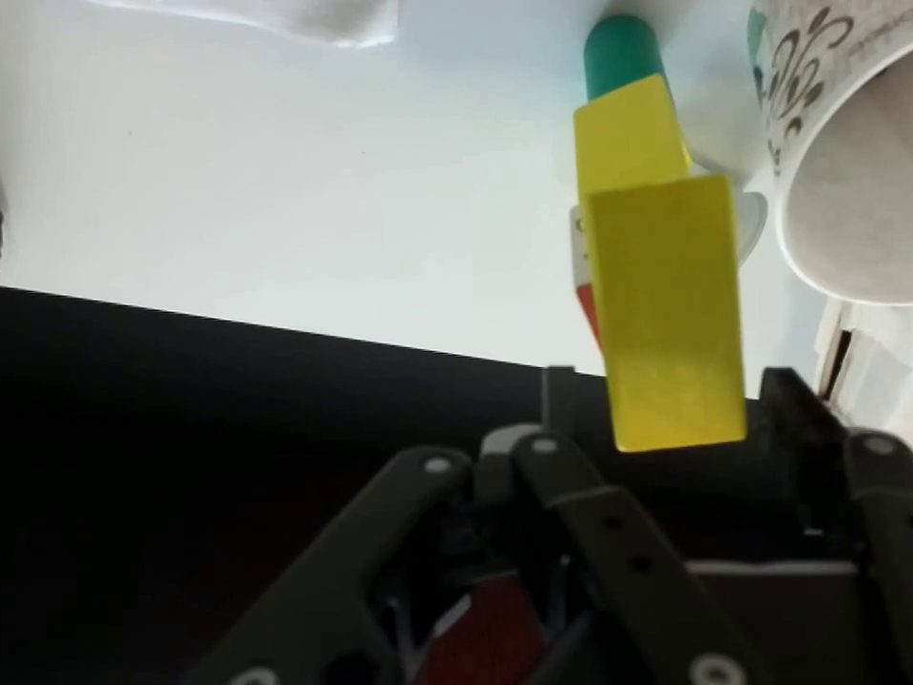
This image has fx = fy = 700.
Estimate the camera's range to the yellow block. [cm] 14.5 centimeters
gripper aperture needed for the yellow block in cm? 2.9 centimeters
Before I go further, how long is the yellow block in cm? 5.8 centimeters
